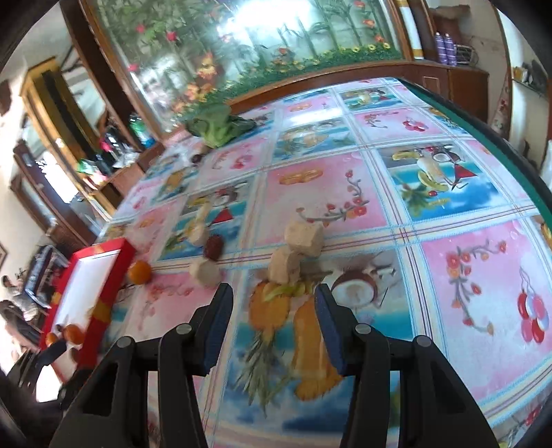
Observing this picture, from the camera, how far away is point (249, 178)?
279mm

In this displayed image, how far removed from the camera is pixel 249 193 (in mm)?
254

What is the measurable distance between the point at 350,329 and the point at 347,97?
0.470 meters

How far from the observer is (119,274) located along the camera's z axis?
240mm

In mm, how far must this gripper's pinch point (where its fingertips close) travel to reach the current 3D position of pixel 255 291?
36

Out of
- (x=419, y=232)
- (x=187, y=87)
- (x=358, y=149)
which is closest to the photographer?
(x=419, y=232)

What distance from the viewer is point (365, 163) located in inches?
8.41

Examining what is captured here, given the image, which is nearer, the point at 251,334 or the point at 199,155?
the point at 251,334

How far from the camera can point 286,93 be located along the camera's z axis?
1.001 metres

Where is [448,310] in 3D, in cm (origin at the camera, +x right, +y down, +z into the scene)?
(10.9, 4.8, 9.2)

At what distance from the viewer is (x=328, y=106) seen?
379mm

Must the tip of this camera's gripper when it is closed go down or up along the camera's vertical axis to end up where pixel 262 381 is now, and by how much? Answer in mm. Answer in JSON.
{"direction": "down", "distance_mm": 57}

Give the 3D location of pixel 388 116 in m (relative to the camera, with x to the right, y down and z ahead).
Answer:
(0.191, -0.193, 0.274)

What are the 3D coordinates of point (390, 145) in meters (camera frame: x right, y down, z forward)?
(0.146, -0.109, 0.219)

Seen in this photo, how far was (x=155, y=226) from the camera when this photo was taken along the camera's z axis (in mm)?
303

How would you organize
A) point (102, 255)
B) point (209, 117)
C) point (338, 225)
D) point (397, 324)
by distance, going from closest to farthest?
point (397, 324) → point (338, 225) → point (102, 255) → point (209, 117)

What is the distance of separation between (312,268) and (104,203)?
2261 millimetres

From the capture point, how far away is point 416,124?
0.233 meters

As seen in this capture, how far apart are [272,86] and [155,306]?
1.210 metres

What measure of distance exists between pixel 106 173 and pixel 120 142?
0.300 metres

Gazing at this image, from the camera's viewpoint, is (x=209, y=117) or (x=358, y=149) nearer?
(x=358, y=149)

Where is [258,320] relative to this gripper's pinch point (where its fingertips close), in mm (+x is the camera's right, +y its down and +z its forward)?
(-11, 26, 13)

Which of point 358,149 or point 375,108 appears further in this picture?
point 375,108

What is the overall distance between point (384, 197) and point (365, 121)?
0.188 meters

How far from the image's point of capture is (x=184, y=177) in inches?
15.53

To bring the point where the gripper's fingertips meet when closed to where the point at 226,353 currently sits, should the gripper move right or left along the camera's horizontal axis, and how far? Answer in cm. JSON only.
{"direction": "left", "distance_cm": 3.4}

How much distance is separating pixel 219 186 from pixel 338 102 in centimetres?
31.2
